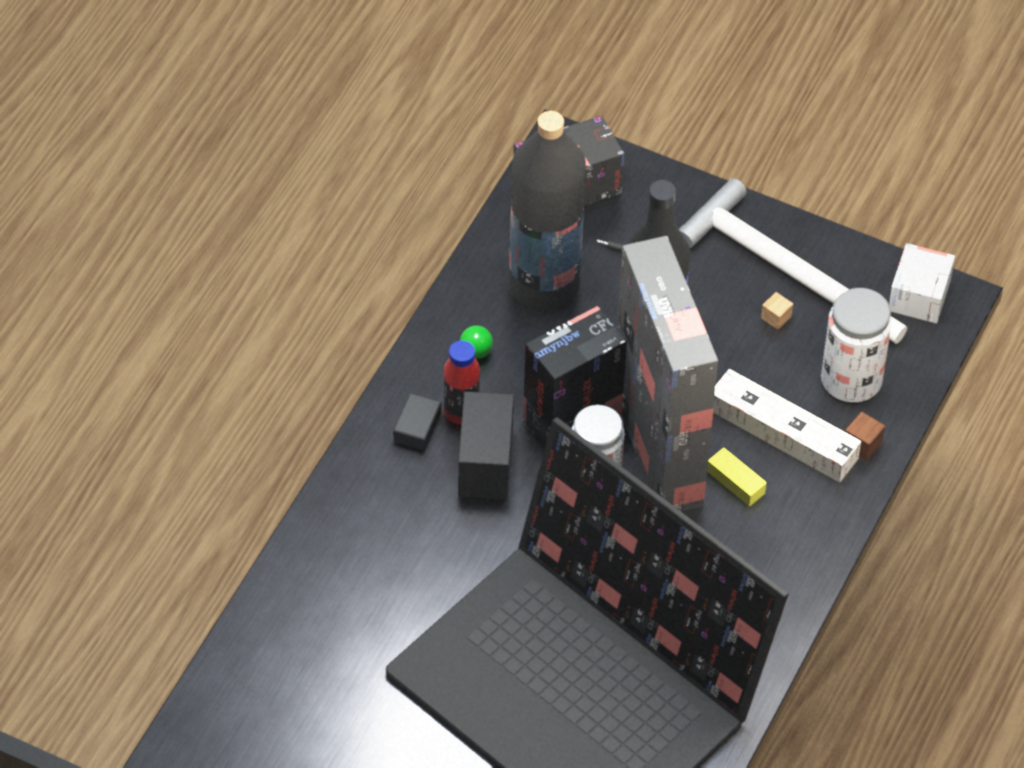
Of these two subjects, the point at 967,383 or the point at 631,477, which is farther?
the point at 967,383

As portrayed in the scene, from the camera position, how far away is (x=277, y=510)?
5534mm

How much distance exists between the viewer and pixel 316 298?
18.878 feet

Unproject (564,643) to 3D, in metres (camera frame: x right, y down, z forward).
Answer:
(0.061, 0.300, 4.585)

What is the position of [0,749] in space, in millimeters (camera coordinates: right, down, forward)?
(-524, 375, 4067)

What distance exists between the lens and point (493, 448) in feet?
15.33

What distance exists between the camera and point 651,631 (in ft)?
14.97

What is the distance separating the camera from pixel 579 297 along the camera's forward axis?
16.068 ft

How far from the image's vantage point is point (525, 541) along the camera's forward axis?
183.02 inches

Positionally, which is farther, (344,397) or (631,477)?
(344,397)

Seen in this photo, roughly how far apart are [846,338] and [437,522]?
53.2 centimetres

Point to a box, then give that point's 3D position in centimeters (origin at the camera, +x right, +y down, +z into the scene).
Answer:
(485, 445), at (-3.1, 7.2, 467.4)

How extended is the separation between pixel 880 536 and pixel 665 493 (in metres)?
0.92

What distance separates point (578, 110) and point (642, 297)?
4.825 feet

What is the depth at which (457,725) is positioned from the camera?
451.9 centimetres

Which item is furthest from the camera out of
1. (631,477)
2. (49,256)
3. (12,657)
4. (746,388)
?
(49,256)

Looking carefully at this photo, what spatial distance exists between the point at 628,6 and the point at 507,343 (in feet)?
4.47

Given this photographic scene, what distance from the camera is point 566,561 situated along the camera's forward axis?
15.133ft
